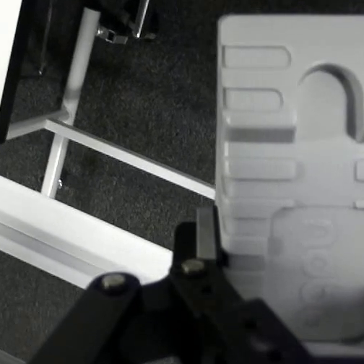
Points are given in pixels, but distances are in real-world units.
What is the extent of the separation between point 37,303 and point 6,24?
1.274m

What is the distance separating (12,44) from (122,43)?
28.91 inches

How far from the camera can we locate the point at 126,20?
1.242 m

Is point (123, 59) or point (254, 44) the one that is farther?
point (123, 59)

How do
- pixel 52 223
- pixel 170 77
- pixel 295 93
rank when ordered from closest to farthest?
pixel 295 93 < pixel 52 223 < pixel 170 77

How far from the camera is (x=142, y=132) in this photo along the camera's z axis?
1360mm

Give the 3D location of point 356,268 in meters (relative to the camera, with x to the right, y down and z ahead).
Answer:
(0.050, 0.024, 0.138)

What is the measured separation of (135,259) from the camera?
682 mm

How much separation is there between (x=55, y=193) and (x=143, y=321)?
4.301 ft

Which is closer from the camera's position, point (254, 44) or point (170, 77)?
point (254, 44)

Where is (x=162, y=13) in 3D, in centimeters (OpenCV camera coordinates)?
(-4.8, -42.4, 124.8)

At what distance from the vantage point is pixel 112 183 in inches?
56.73

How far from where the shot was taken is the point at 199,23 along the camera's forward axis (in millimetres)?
1227

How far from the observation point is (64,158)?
146.1 cm

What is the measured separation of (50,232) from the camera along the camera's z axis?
710 mm

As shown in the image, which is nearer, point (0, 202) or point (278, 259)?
point (278, 259)

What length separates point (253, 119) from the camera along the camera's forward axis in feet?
0.418

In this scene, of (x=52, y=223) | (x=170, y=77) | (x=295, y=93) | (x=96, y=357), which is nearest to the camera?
(x=96, y=357)

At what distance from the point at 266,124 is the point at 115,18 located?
120.9cm

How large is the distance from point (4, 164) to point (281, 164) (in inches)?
59.34

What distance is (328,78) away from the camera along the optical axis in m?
0.132

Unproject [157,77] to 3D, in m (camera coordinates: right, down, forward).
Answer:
(-0.062, -0.275, 1.302)
